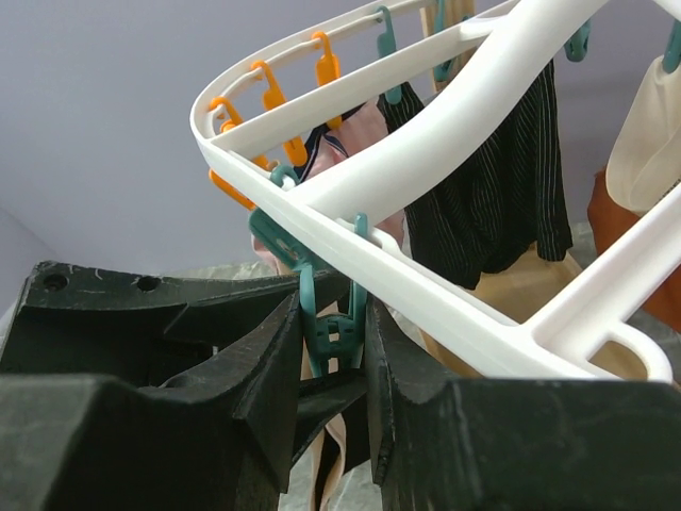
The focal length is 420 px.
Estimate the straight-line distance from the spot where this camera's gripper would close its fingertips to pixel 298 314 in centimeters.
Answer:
2.4

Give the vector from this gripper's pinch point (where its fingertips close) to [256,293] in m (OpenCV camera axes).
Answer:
(-0.031, -0.003, 0.015)

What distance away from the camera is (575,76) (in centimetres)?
53.7

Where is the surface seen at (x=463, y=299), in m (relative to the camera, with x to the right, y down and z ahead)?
(0.029, 0.012, 0.106)

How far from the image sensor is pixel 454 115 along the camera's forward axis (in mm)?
155

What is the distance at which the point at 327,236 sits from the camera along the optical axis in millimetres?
131

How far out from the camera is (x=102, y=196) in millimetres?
785

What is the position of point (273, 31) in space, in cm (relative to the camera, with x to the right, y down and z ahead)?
(-9.6, -28.5, 53.3)

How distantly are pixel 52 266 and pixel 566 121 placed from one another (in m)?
0.62

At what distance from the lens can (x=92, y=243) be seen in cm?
89.1

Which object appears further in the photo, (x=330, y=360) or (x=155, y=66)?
(x=155, y=66)

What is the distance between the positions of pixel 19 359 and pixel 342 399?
4.58 inches

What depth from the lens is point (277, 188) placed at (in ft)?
0.51

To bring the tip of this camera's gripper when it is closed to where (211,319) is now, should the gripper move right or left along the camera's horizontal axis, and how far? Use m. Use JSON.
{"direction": "left", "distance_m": 0.051}

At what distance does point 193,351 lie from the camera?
189mm

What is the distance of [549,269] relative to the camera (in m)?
0.63

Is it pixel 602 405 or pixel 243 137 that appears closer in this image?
pixel 602 405

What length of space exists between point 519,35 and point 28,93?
0.75 meters

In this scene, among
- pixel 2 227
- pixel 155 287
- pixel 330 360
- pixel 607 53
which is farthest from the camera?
pixel 2 227

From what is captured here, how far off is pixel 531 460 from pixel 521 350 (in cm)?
6.7

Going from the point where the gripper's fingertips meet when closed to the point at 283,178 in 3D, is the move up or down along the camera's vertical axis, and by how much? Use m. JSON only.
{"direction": "up", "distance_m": 0.048}

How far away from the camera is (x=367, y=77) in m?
0.23

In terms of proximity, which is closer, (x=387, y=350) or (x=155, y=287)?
(x=387, y=350)

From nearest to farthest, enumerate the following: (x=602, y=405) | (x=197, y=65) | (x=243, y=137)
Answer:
(x=602, y=405)
(x=243, y=137)
(x=197, y=65)

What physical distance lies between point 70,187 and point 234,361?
865 mm

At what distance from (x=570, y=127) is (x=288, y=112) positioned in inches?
20.55

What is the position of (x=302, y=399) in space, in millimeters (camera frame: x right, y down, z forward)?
(-17, 53, 150)
